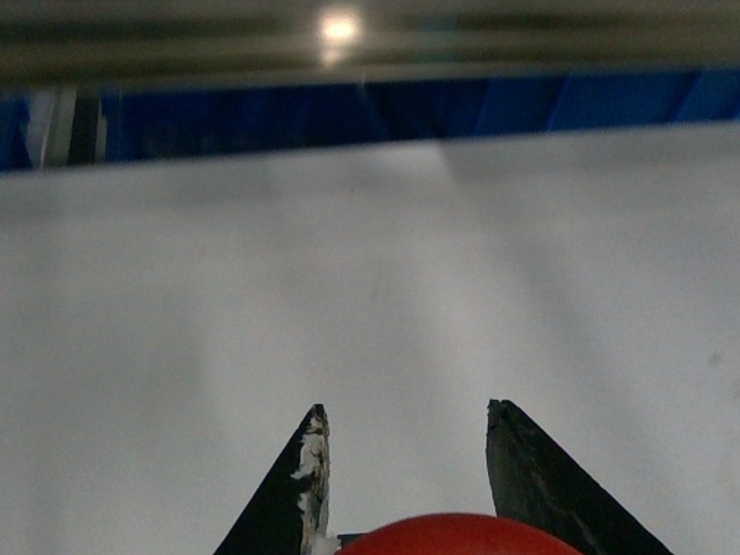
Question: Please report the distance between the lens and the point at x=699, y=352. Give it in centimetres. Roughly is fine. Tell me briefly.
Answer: From where the picture was taken, the point at x=699, y=352 is about 31 cm away.

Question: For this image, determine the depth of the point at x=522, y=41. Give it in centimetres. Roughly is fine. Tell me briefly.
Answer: The distance from the camera to the point at x=522, y=41 is 29 cm.

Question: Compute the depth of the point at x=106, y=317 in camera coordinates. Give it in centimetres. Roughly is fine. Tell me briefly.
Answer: The range from the camera to the point at x=106, y=317 is 27 cm.

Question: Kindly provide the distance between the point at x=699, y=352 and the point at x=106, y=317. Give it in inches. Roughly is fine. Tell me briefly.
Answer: The distance from the point at x=699, y=352 to the point at x=106, y=317 is 12 in.

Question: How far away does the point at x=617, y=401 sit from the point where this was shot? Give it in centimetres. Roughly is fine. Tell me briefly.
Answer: The point at x=617, y=401 has a depth from the camera of 29 cm.

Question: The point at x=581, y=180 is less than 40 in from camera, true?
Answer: Yes.

